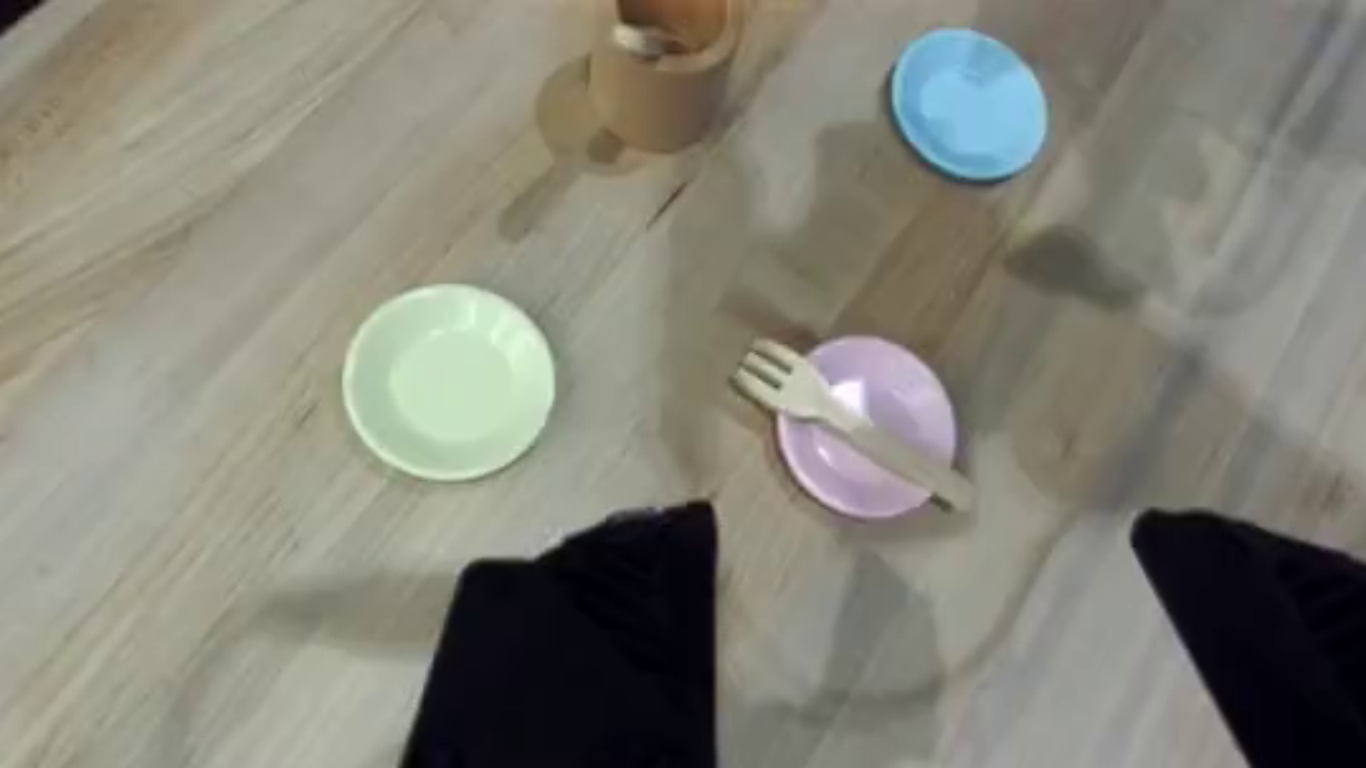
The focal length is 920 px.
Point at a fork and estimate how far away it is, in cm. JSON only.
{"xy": [781, 381], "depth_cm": 37.9}
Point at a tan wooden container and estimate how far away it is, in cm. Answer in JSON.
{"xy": [657, 92], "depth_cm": 37.0}
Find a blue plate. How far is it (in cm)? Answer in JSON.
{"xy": [966, 89], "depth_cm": 44.6}
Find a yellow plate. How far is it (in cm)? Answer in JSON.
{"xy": [449, 363], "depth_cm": 36.6}
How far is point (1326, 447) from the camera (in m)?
0.452
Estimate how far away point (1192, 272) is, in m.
0.458
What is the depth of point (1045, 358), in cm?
42.9
